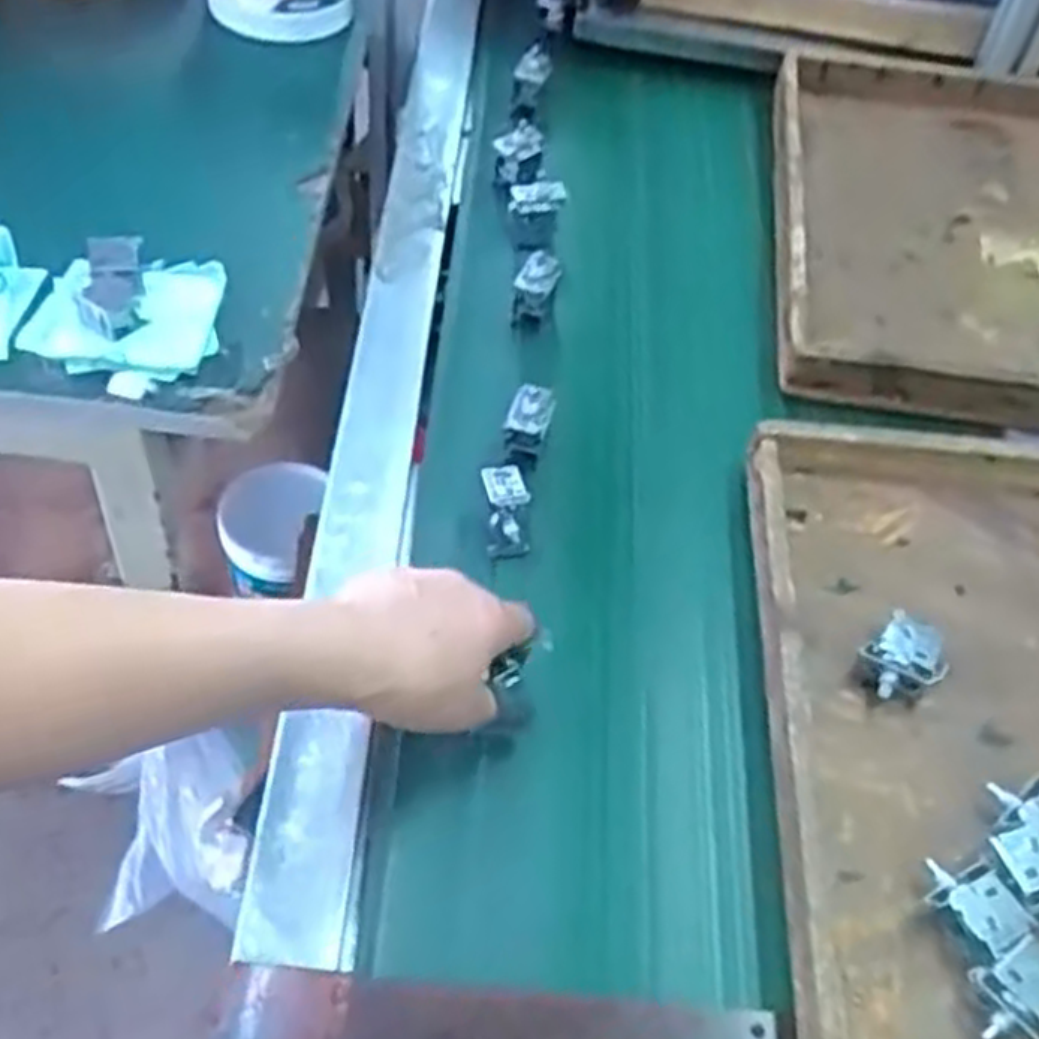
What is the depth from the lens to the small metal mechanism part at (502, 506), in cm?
66.0
